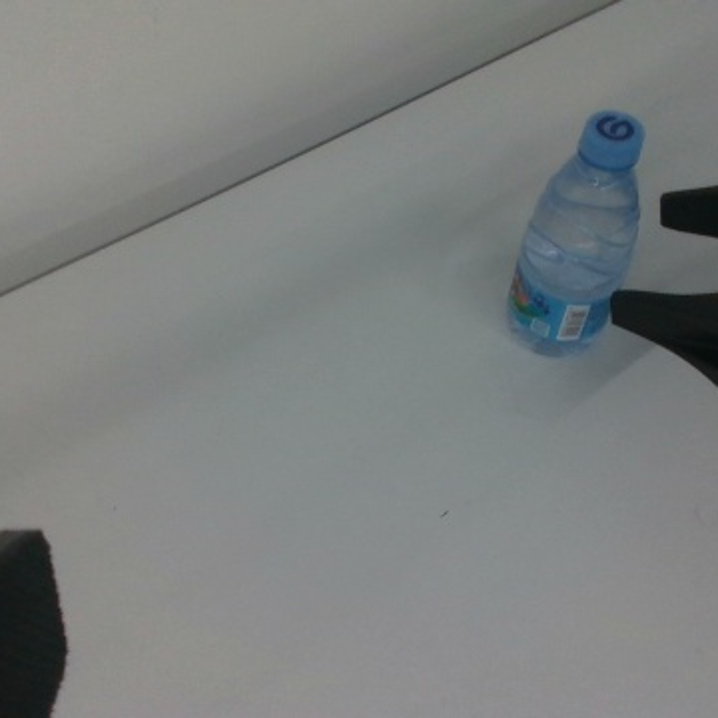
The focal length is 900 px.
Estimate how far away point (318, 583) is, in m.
0.484
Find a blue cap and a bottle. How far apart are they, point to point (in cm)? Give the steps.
Blue cap: pixel (611, 138), depth ≈ 45.7 cm
Bottle: pixel (581, 232), depth ≈ 49.7 cm
Gap in the image plane ≈ 4.2 cm
Depth gap = 49.7 - 45.7 = 4.0 cm
Straight-line distance = √(gap in the image plane² + depth gap²) = √(4.2² + 4.0²) = 5.8 cm
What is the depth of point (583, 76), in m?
0.725
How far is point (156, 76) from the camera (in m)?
0.620
